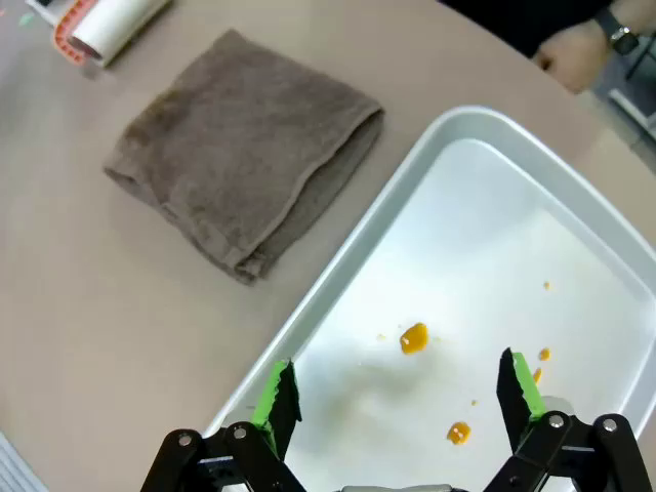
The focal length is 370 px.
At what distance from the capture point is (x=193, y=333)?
0.25 m

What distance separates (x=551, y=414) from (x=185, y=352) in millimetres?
228

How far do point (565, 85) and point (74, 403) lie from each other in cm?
60.2

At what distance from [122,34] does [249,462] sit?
1.155ft

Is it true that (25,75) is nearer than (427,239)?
No

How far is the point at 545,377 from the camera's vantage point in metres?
0.23

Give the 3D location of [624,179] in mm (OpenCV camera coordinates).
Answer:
(277, -71, 258)

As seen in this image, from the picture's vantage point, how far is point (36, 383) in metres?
0.24

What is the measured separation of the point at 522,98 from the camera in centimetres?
27.1

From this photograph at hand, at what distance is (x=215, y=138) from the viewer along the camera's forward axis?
24.5 centimetres

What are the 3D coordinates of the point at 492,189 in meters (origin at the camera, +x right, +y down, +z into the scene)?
(0.128, -0.051, 0.259)

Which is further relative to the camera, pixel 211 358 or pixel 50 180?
pixel 50 180

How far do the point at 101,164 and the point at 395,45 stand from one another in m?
0.27

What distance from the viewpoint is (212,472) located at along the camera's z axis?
88 mm

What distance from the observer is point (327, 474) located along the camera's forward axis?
0.23m

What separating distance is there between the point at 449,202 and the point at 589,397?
7.71 inches

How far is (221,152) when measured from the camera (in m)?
0.24

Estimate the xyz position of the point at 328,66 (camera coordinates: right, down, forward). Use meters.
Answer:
(0.005, -0.155, 0.278)

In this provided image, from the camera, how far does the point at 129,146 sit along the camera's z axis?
23.7cm

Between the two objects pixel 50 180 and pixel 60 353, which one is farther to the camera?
pixel 50 180

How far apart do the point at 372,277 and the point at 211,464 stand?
18.0 cm
